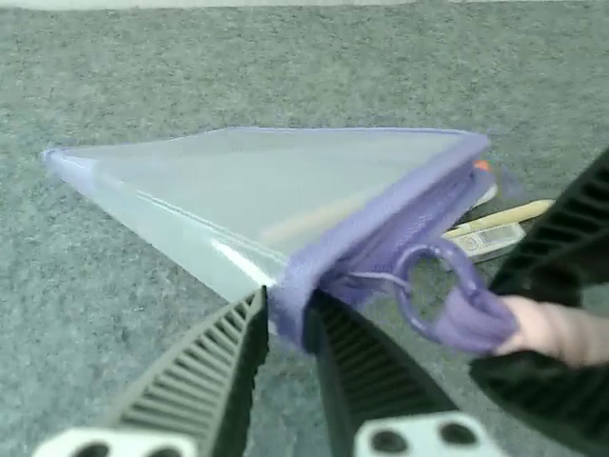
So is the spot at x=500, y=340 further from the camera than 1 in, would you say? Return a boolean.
true
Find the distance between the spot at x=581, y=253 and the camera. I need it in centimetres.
9
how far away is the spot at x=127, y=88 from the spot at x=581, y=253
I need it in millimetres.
343
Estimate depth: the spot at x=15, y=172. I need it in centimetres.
28
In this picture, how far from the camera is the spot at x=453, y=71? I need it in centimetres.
41
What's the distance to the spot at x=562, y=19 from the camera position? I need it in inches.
20
